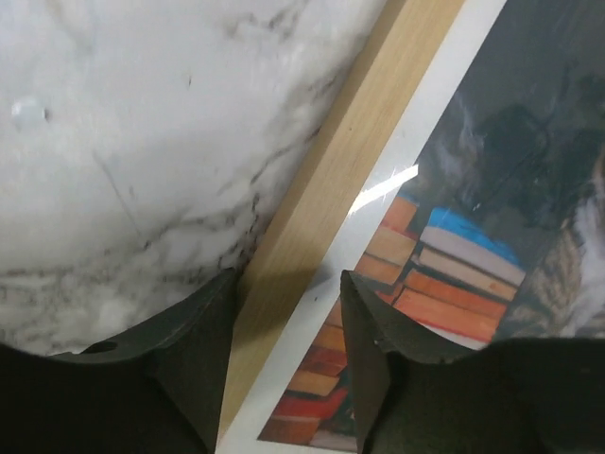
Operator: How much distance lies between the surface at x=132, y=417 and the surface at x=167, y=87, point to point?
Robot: 10.3 centimeters
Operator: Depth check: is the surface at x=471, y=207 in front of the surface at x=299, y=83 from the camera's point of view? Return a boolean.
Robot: False
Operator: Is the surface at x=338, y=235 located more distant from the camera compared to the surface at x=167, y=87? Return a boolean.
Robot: True
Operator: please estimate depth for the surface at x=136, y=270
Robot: 13.9 centimeters
